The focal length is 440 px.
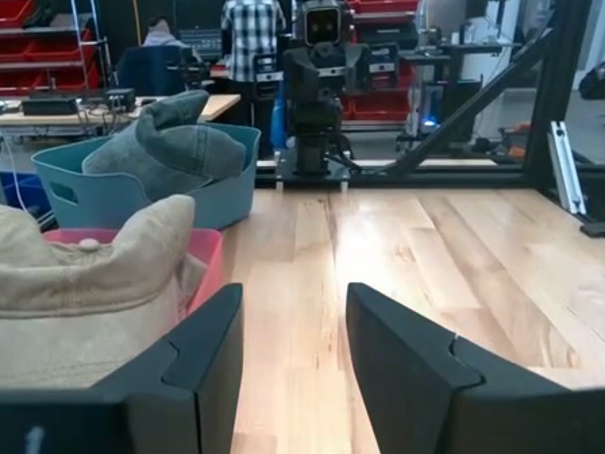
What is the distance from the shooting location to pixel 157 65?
2518 millimetres

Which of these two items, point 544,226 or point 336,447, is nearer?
point 336,447

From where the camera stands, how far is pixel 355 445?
0.279m

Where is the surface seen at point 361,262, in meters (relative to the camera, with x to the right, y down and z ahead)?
(0.065, 0.041, 0.509)

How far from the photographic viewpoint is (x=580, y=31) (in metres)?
0.667

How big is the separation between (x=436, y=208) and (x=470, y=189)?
0.122 metres

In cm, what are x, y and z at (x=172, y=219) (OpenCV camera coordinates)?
(-10.1, -0.6, 33.1)

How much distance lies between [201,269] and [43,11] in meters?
4.959

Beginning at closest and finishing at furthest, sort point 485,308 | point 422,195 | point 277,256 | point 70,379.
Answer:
1. point 70,379
2. point 485,308
3. point 277,256
4. point 422,195

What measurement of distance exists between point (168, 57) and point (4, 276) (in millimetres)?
2568

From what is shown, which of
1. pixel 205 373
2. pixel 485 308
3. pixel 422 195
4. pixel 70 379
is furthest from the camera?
pixel 422 195

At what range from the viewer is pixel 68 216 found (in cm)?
46.4

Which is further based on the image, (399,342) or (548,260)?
(548,260)

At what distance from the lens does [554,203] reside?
0.711 meters

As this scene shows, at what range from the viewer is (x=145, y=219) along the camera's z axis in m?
0.314

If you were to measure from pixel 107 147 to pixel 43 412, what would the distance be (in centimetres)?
54.1

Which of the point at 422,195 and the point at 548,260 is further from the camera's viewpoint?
the point at 422,195

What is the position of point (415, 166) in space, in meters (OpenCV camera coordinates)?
(0.191, -0.103, 0.774)

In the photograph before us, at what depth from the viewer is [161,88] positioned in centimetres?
254.7

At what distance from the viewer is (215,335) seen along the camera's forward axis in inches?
2.96

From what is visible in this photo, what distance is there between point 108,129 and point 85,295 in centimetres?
203.4

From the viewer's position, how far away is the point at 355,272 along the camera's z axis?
1.602ft

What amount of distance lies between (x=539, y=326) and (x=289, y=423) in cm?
25.2
